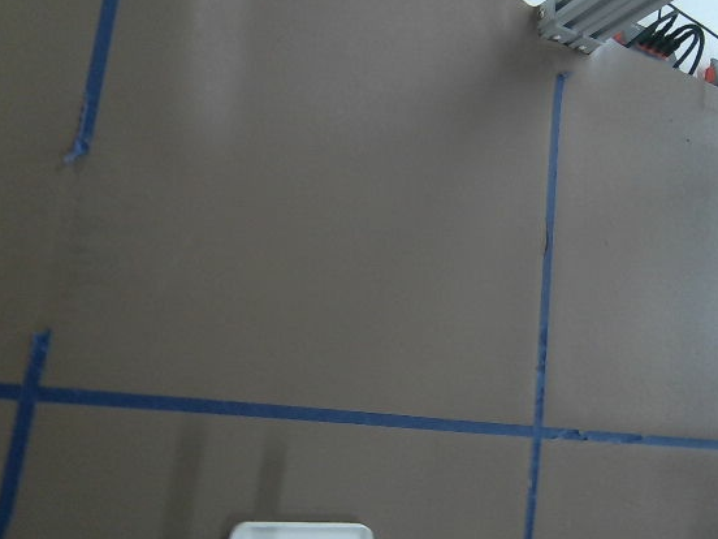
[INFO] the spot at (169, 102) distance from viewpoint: 437 millimetres
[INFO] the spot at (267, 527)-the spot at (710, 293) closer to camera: the spot at (267, 527)
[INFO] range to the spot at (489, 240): 536 millimetres
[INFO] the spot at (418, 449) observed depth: 484 millimetres
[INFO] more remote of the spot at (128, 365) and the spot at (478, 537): the spot at (478, 537)
